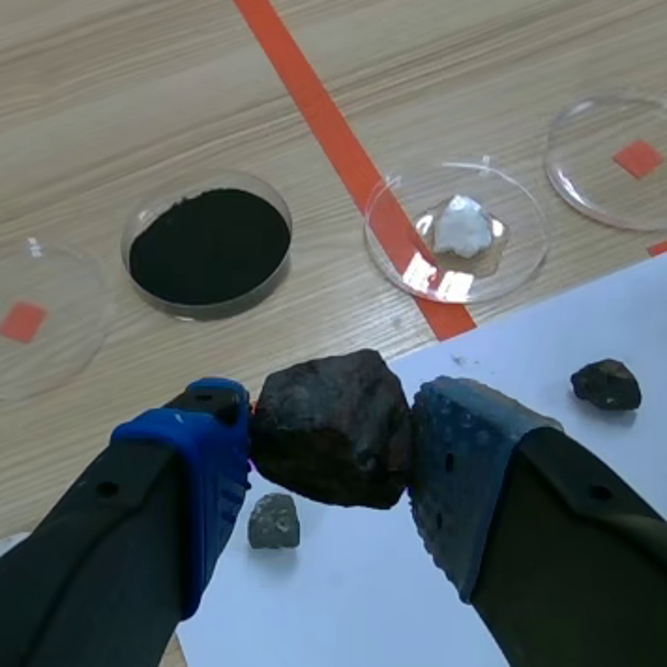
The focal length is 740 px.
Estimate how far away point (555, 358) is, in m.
0.338
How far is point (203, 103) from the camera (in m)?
0.431
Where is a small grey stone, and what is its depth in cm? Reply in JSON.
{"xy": [274, 521], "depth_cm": 29.4}
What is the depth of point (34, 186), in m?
0.413
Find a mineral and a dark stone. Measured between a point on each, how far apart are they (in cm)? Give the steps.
Mineral: pixel (336, 429), depth ≈ 13.8 cm
Dark stone: pixel (606, 386), depth ≈ 31.1 cm
Offset in the image plane ≈ 13.1 cm
Depth offset = 31.1 - 13.8 = 17.3 cm
Straight-line distance = √(offset in the image plane² + depth offset²) = √(13.1² + 17.3²) = 21.7 cm
